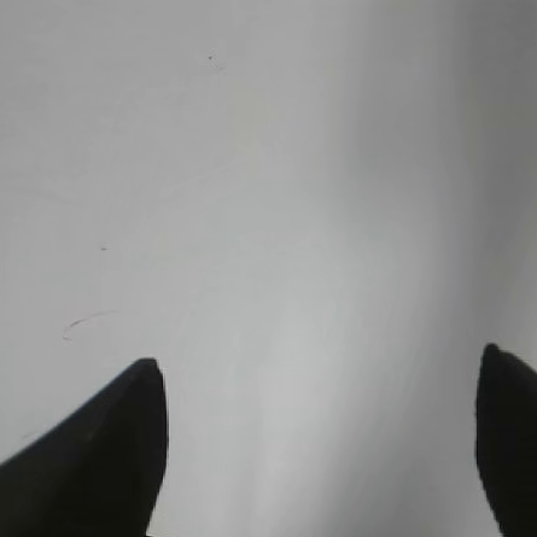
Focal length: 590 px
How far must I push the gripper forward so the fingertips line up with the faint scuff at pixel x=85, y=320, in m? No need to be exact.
0.20 m
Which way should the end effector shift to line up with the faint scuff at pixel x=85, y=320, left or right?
Left
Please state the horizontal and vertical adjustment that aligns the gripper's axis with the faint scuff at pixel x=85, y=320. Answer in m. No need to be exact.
Left by 0.13 m / down by 0.10 m
